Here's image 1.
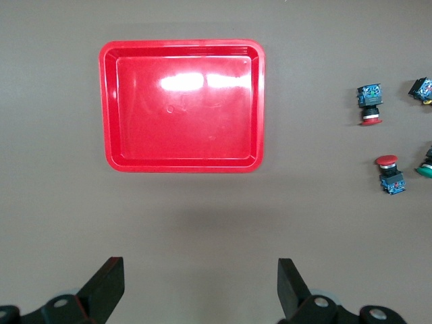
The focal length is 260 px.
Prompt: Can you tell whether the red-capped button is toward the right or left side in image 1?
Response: Right

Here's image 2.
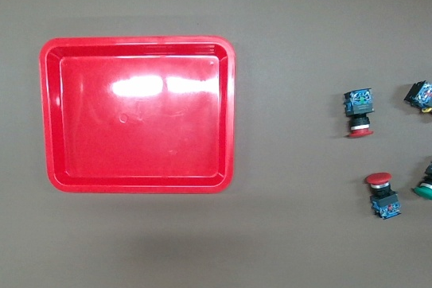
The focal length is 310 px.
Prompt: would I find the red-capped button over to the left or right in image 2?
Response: Right

